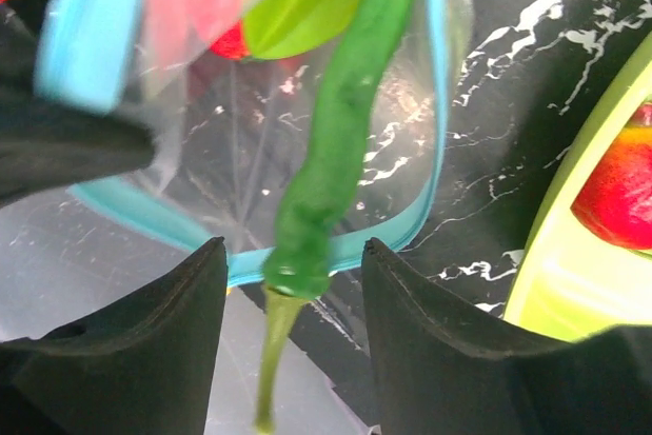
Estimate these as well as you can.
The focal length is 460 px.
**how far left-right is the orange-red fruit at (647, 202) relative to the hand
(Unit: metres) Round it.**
0.19 m to the right

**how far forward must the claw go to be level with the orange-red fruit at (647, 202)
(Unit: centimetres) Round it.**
6 cm

